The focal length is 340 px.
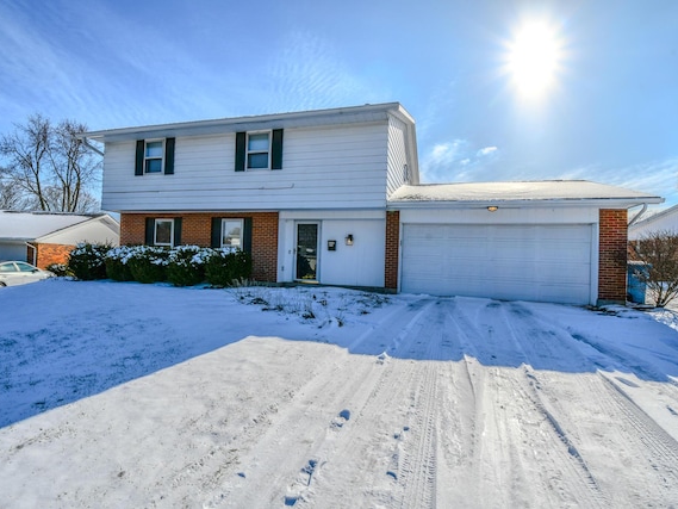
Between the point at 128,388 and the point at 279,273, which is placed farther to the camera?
the point at 279,273

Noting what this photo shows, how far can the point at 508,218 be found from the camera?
29.8 feet

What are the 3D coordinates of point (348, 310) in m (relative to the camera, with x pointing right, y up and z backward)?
(0.20, -1.11, -6.82)

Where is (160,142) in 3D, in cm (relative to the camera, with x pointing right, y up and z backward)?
(-617, 389, -1224)

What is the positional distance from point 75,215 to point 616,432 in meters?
29.5

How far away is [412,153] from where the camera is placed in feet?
45.0

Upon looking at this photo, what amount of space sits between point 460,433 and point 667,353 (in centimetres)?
402

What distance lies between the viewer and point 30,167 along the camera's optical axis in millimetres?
31078

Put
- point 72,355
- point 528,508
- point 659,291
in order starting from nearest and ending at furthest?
point 528,508 → point 72,355 → point 659,291

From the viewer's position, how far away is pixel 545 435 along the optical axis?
2.45 meters

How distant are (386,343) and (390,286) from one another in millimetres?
5363

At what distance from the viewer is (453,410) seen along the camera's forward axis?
284 cm

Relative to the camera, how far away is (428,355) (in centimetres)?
427

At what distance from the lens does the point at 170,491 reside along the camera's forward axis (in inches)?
74.8

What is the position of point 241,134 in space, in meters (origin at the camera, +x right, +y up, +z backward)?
(-3.10, 3.85, -11.17)

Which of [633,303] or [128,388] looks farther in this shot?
[633,303]

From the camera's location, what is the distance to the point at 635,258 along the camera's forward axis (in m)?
8.92

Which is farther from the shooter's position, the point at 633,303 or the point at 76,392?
the point at 633,303

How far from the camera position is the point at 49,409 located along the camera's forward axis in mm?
2784

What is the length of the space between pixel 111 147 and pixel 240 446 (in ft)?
45.6

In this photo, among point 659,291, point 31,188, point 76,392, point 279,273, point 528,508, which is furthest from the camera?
point 31,188

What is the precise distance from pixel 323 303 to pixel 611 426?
528cm

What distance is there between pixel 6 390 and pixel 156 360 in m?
1.16
